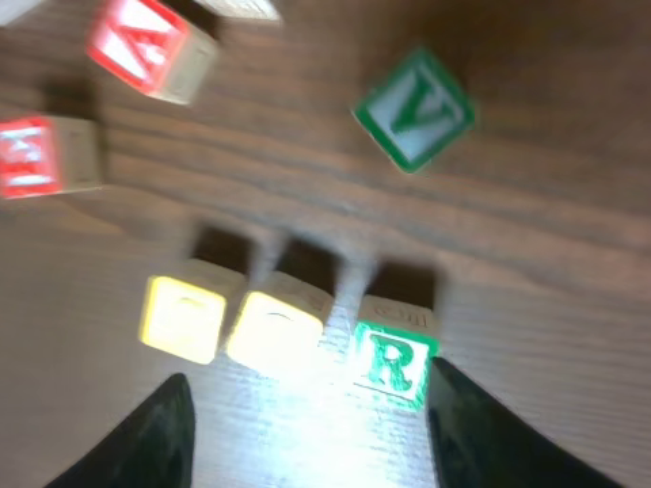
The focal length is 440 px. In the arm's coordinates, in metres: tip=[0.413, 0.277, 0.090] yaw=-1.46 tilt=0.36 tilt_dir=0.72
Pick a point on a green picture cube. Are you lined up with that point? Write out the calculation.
Green picture cube: pixel (396, 344)
Spot straight below the gripper: (345, 294)
Error right in the image ≈ 0.021 m
Error up in the image ≈ -0.010 m
Image right, in the arm's axes = (cos(yaw), sin(yaw)) = (cos(-1.46), sin(-1.46)) = (0.111, -0.994)
Image up, in the arm's axes = (-sin(yaw), cos(yaw)) = (0.994, 0.111)
Move = error right × image right + error up × image up = 0.021 × (0.111, -0.994) + (-0.010) × (0.994, 0.111) = (-0.008, -0.022) m
New position = tip + move = (0.413, 0.277) + (-0.008, -0.022) = (0.405, 0.255) m
Distance to move = √((-0.008)² + (-0.022)²) = 0.023 m
Lined up (within 0.02 m)? 0.023 ≥ 0.02, so no
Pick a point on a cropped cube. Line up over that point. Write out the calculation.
Cropped cube: pixel (44, 148)
Spot straight below the gripper: (345, 294)
Error right in the image ≈ -0.115 m
Error up in the image ≈ 0.060 m
Image right, in the arm's axes = (cos(yaw), sin(yaw)) = (cos(-1.46), sin(-1.46)) = (0.111, -0.994)
Image up, in the arm's axes = (-sin(yaw), cos(yaw)) = (0.994, 0.111)
Move = error right × image right + error up × image up = -0.115 × (0.111, -0.994) + 0.060 × (0.994, 0.111) = (0.047, 0.121) m
New position = tip + move = (0.413, 0.277) + (0.047, 0.121) = (0.460, 0.398) m
Distance to move = √(0.047² + 0.121²) = 0.130 m
Lined up already (within 0.02 m)? 0.130 ≥ 0.02, so no
